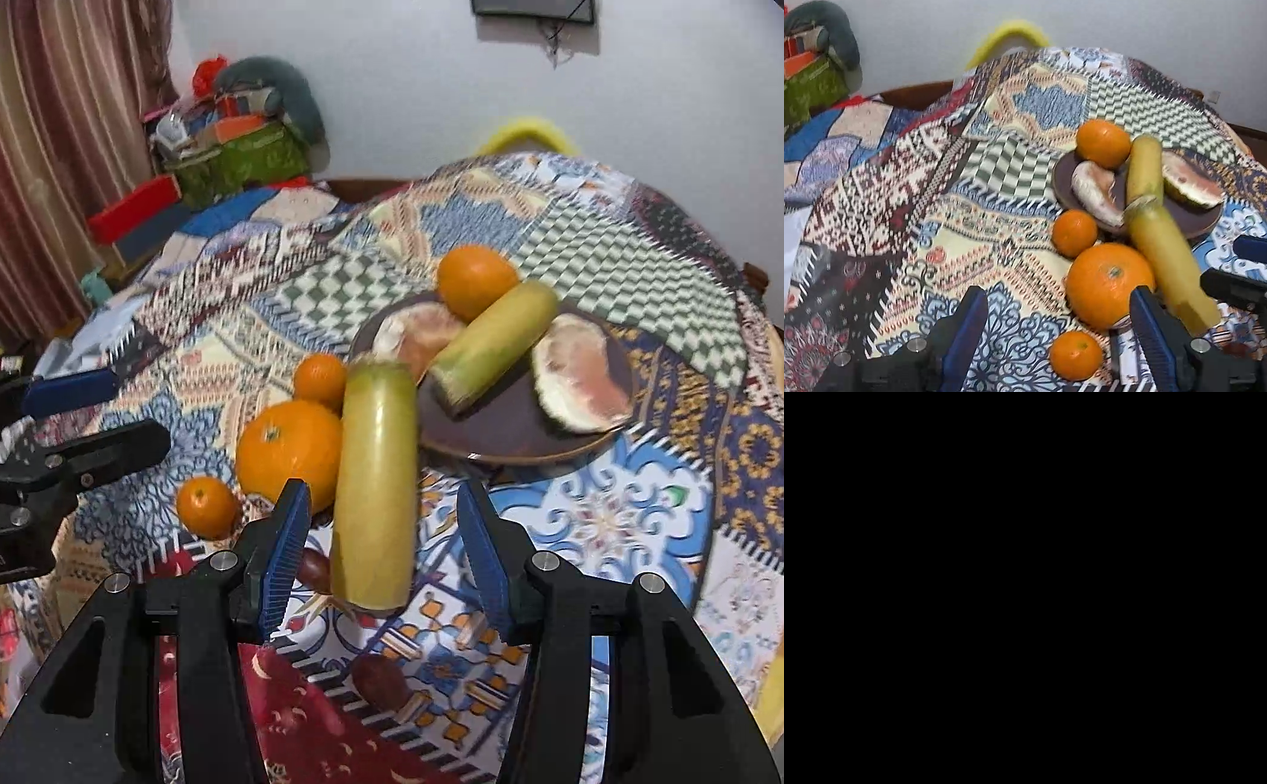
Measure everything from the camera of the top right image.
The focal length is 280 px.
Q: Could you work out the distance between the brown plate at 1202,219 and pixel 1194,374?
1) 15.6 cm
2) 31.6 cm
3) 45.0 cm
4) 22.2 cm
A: 4
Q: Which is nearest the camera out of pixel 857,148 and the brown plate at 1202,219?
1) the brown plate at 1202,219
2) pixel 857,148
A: 1
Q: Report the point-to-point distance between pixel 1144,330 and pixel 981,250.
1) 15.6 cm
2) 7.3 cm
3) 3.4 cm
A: 1
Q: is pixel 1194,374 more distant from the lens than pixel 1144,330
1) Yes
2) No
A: 2
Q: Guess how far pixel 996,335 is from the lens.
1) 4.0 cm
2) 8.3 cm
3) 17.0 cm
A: 3
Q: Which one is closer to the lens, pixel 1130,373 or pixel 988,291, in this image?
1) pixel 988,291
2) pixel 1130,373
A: 2
